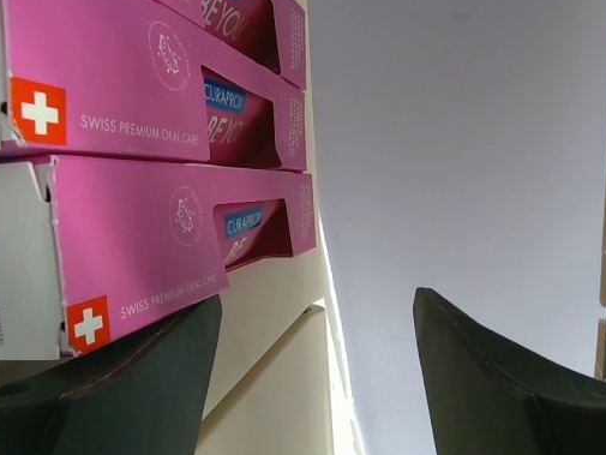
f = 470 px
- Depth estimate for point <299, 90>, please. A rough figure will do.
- Somewhere near 22cm.
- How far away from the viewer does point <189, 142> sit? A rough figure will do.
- About 12cm from the camera.
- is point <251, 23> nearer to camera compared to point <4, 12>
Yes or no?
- No.
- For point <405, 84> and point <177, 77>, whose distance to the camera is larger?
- The more distant is point <405, 84>.
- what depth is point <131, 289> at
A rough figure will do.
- 10cm.
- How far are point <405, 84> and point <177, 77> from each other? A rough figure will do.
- It comes to 27cm.
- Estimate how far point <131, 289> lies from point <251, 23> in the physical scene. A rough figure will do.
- Estimated: 12cm.
